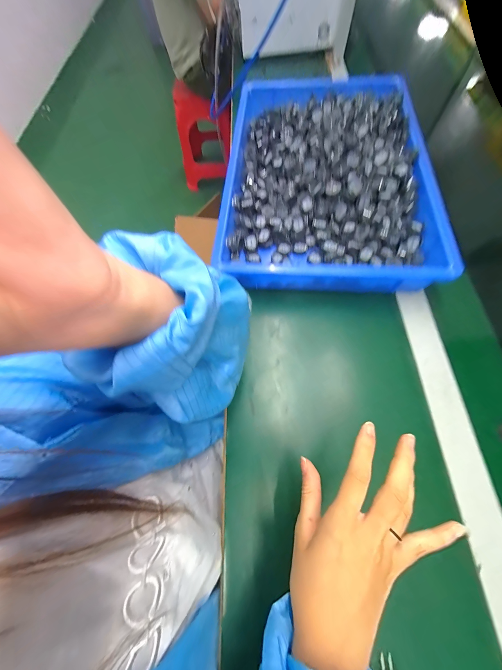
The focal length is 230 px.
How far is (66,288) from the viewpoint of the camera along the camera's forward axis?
72 mm

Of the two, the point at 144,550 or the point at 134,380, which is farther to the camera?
the point at 144,550

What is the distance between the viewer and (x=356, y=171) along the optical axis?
42.6 cm

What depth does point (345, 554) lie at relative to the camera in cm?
16.5

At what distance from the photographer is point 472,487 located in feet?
0.986

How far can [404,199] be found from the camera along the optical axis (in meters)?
0.420

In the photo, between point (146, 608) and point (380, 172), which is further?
point (380, 172)

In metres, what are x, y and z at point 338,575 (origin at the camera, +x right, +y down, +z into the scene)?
(0.061, 0.167, 0.162)

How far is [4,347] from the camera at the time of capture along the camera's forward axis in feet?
0.235

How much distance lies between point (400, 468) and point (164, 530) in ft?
0.652

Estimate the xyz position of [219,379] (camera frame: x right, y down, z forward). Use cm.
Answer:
(-2.9, 4.1, 21.8)

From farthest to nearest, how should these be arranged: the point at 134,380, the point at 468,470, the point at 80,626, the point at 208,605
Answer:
the point at 468,470 → the point at 208,605 → the point at 80,626 → the point at 134,380

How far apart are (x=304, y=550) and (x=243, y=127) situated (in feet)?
2.401

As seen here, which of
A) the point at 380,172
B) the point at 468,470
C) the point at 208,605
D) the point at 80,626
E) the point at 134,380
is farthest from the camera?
the point at 380,172

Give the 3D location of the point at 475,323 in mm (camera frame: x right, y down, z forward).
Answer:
(395, -20, 412)

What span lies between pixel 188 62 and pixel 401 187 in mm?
1335

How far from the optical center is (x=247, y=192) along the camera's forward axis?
0.466 m

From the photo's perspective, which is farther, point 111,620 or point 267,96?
point 267,96

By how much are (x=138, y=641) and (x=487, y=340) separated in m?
0.575

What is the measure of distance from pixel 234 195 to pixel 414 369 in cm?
43.3

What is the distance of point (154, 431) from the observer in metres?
0.229

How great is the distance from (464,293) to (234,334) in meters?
0.461

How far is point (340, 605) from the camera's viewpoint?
0.156m
